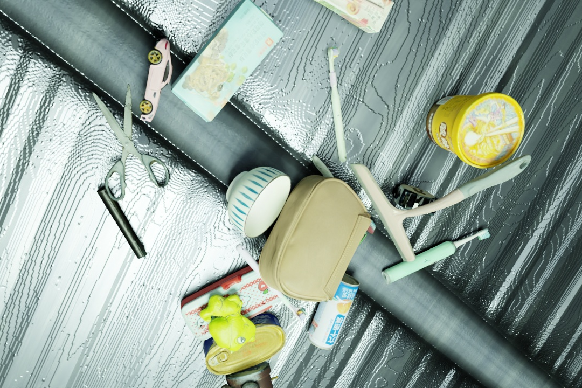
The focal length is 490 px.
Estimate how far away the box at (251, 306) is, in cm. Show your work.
Edges: (186, 325), (264, 283)
Physical span ~ 15.3 cm
Span in pixels = sqrt((264 - 186)**2 + (325 - 283)**2) = 89 px
Depth = focal length * physical span / span in pixels = 490 * 15.3 / 89 = 84.2 cm
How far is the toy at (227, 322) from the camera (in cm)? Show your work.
Edges: (212, 295), (241, 347)
Physical span ~ 9.9 cm
Span in pixels = sqrt((241 - 212)**2 + (347 - 295)**2) = 60 px
Depth = focal length * physical span / span in pixels = 490 * 9.9 / 60 = 80.8 cm
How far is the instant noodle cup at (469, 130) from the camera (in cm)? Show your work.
Edges: (426, 128), (524, 128)
Physical span ~ 16.4 cm
Span in pixels = 524 - 426 = 98 px
Depth = focal length * physical span / span in pixels = 490 * 16.4 / 98 = 82.0 cm
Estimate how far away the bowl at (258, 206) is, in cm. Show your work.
Edges: (257, 167), (257, 236)
Physical span ~ 11.0 cm
Span in pixels = 236 - 167 = 69 px
Depth = focal length * physical span / span in pixels = 490 * 11.0 / 69 = 78.1 cm
